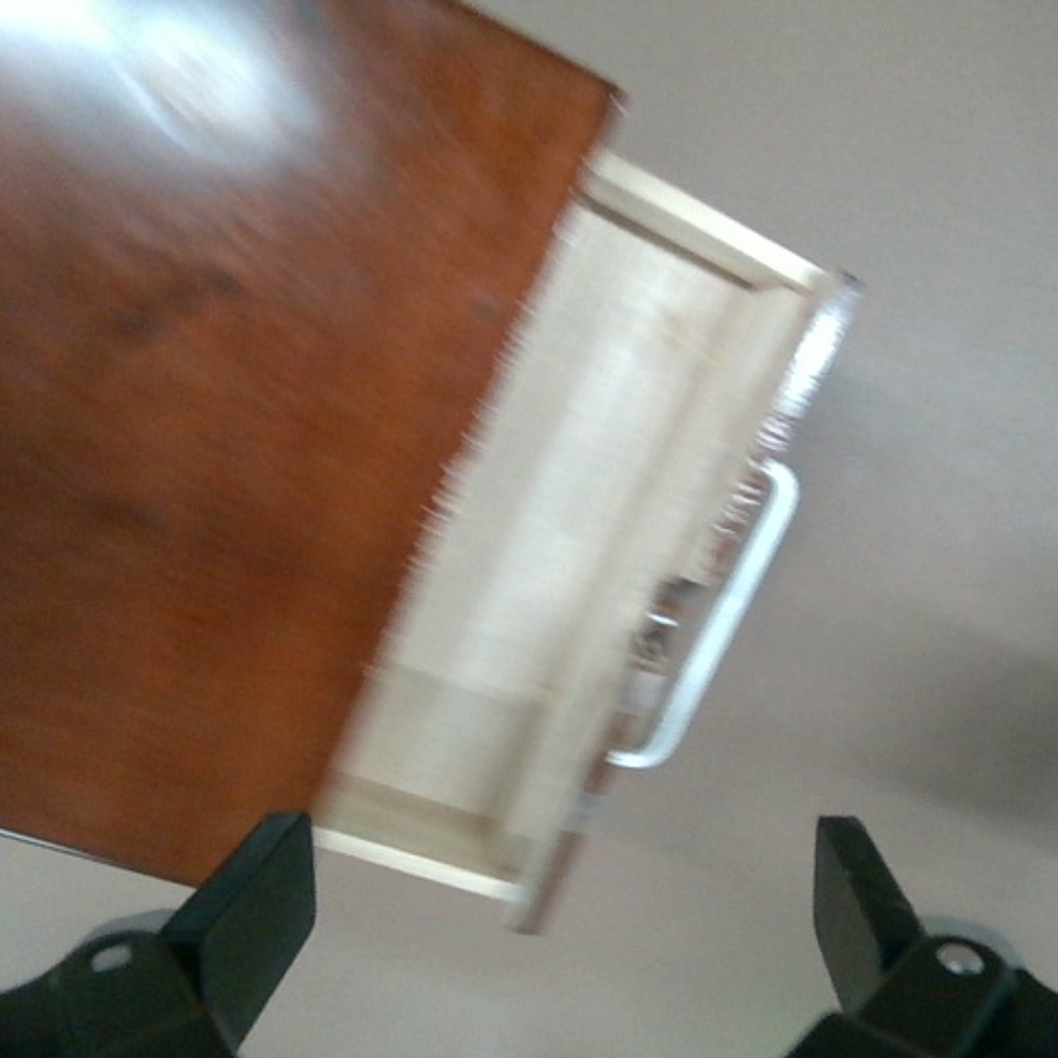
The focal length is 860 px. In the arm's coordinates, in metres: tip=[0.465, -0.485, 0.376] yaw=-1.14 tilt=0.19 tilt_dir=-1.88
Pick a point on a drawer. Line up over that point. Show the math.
Drawer: pixel (611, 530)
Going straight down, the gripper lands at: (518, 550)
Gap right in the picture ≈ 0.047 m
Gap up in the picture ≈ 0.008 m
Picture right, in the arm's axes = (cos(yaw), sin(yaw)) = (cos(-1.14), sin(-1.14)) = (0.418, -0.909)
Picture up, in the arm's axes = (-sin(yaw), cos(yaw)) = (0.909, 0.418)
Move = gap right × picture right + gap up × picture up = 0.047 × (0.418, -0.909) + 0.008 × (0.909, 0.418) = (0.027, -0.039) m
New position = tip + move = (0.465, -0.485) + (0.027, -0.039) = (0.492, -0.524) m
Length of the move = √(0.027² + (-0.039)²) = 0.047 m
Lined up already (within 0.02 m)? 0.047 ≥ 0.02, so no
